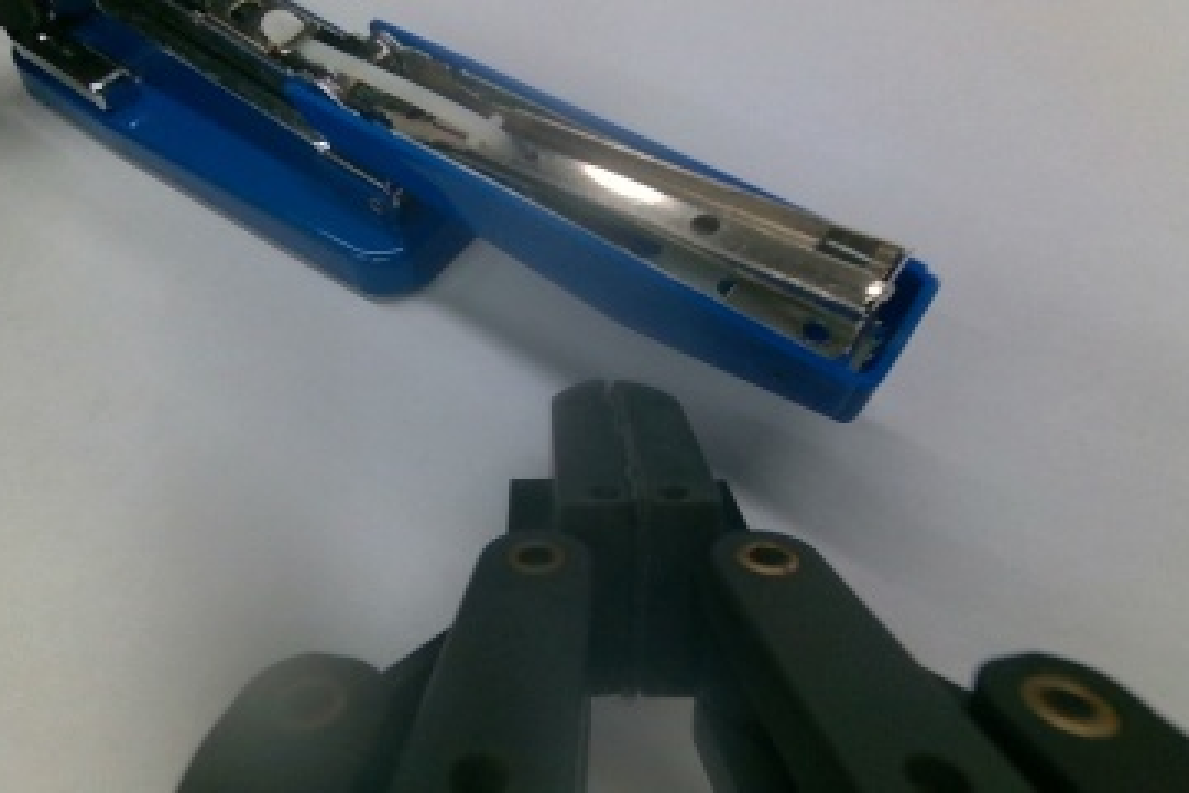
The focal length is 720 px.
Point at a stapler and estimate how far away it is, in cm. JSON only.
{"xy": [364, 143], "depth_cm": 12.8}
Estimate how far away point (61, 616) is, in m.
0.12
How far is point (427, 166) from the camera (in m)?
0.12
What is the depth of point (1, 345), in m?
0.14
